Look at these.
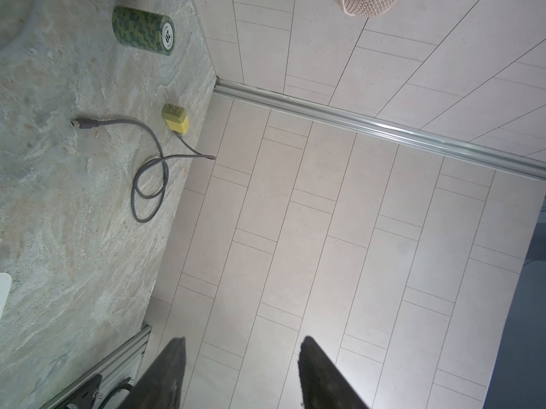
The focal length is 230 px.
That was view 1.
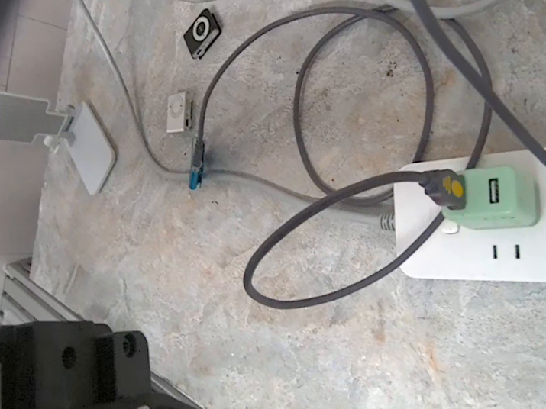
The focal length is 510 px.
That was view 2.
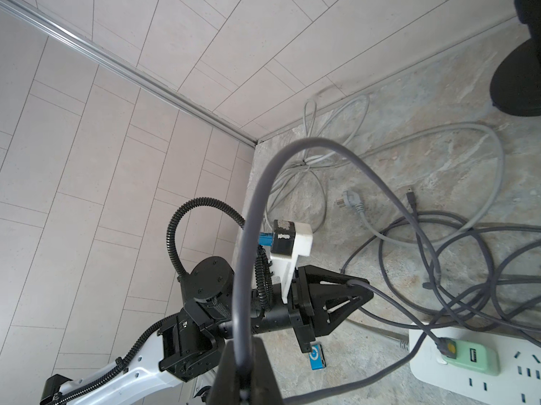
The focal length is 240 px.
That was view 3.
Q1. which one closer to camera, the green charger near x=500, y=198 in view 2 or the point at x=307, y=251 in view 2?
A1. Closer: the green charger near x=500, y=198 in view 2

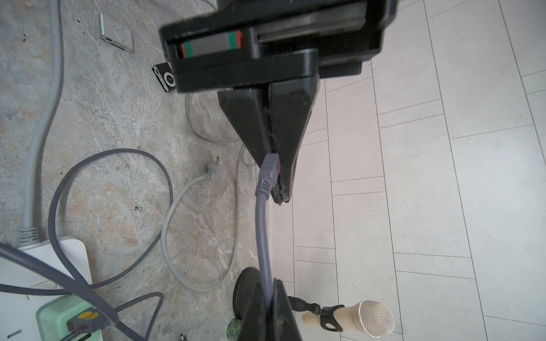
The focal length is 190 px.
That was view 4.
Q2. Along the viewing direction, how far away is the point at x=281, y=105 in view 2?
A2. It's 46.5 centimetres away.

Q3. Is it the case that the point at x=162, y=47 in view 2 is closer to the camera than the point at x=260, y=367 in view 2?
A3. no

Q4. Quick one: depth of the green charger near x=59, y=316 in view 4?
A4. 18.1 centimetres.

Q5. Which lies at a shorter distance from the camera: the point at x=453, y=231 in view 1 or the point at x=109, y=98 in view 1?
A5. That's the point at x=109, y=98 in view 1.

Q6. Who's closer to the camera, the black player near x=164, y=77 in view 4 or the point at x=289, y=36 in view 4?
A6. The nearer one is the point at x=289, y=36 in view 4.

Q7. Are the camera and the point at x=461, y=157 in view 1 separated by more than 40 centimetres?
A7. yes

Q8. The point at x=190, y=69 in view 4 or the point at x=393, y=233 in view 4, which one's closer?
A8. Going with the point at x=190, y=69 in view 4.

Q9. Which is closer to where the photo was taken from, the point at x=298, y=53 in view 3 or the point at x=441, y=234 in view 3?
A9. The closer one is the point at x=441, y=234 in view 3.

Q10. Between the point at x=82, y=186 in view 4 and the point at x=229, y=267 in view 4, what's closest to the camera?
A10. The point at x=82, y=186 in view 4 is the nearer one.

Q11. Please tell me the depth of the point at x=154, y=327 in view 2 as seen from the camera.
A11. The depth is 57.4 centimetres.

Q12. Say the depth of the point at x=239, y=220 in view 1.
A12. Depth: 67.3 centimetres.

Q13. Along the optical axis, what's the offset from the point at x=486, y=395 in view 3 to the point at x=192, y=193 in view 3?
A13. Approximately 51.1 centimetres.

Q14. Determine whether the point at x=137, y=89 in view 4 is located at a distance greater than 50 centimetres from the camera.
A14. no

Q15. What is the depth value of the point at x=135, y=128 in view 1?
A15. Close to 35.3 centimetres.

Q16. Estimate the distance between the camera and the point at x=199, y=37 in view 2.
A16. I'd estimate 52.9 centimetres.

